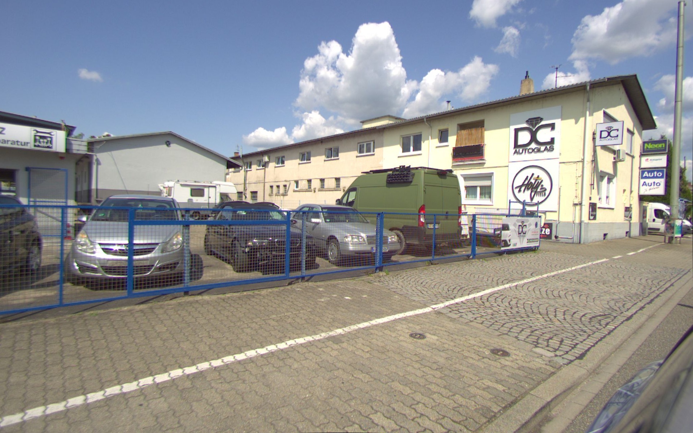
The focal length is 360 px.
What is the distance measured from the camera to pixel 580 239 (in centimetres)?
1695

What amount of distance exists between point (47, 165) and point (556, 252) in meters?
17.1

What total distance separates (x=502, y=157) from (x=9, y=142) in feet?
68.1

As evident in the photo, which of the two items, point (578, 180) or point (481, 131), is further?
point (481, 131)

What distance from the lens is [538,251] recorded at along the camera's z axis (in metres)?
12.7

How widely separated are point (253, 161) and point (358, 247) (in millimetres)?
36691

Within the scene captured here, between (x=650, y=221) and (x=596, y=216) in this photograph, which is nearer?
(x=596, y=216)

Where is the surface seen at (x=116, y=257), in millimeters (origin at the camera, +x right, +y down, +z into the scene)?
(-3258, 633, 5184)

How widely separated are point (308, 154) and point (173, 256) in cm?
3533

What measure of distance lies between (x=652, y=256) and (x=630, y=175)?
428 inches

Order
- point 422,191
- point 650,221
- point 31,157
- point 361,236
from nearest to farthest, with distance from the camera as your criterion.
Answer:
point 361,236 → point 422,191 → point 31,157 → point 650,221

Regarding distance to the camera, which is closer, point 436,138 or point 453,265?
point 453,265

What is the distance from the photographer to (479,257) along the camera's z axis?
1066 centimetres

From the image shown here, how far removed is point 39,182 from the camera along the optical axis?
11137mm

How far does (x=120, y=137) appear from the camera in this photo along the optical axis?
2883cm

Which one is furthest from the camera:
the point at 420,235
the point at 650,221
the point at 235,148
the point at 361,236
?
the point at 235,148

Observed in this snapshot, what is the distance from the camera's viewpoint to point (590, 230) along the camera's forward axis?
54.6ft

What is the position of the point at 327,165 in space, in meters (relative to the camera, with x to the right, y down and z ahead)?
(-1.24, -4.03, 31.73)

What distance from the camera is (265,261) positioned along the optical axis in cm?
696

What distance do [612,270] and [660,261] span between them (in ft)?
13.3

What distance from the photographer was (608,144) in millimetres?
18172

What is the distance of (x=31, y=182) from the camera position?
36.1 feet

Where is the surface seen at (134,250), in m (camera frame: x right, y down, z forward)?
(-3.11, 0.55, 5.37)
